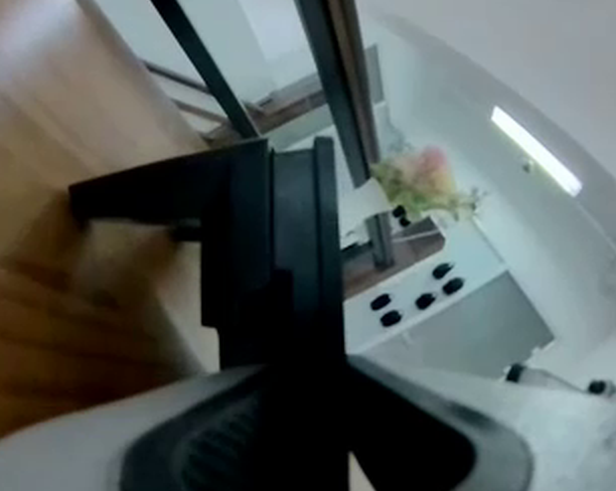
<question>In terms of distance to the camera, which is greater: the spot at (403, 103) or the spot at (290, 55)? Answer in JSON.</question>
<answer>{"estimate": "spot at (403, 103)"}</answer>
<question>Tell me how far into the scene the spot at (476, 280) sits, measured from the camera. Measure in metres. Roughly is fine. Answer in JSON.</question>
<answer>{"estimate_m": 3.3}</answer>
<question>The spot at (496, 149) — depth? Measure in metres. Roughly is fine. Answer in JSON.</question>
<answer>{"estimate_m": 3.1}</answer>
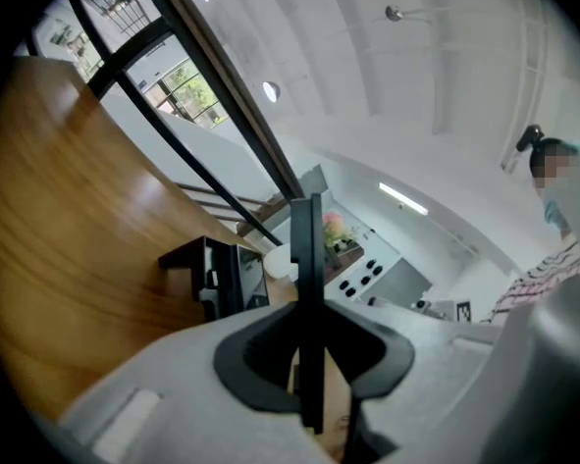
<question>In terms of distance to the camera, which is greater: the spot at (388, 271) or the spot at (264, 104)? Answer in JSON.</question>
<answer>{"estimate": "spot at (264, 104)"}</answer>
<question>Tell me how far into the scene the spot at (365, 153) sits, measured from the camera. Measure in metres. Roughly is fine. Answer in JSON.</question>
<answer>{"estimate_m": 2.1}</answer>
<question>The spot at (256, 123) — depth? Measure in metres. Roughly is fine. Answer in JSON.</question>
<answer>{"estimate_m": 0.4}</answer>
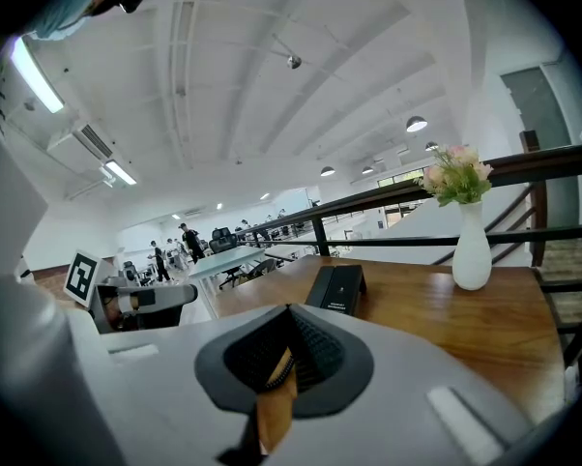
<question>In terms of distance to the camera, which is greater: the spot at (231, 139) or the spot at (250, 104)? Answer in JSON.</question>
<answer>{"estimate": "spot at (231, 139)"}</answer>
<question>Tell me how far into the scene the spot at (237, 271) sits, measured from the camera. Measure in metres. Roughly is fine. Answer in JSON.</question>
<answer>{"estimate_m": 3.3}</answer>
<question>The spot at (238, 167) — depth? Measure in metres. Roughly is fine. Answer in JSON.</question>
<answer>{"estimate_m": 4.8}</answer>
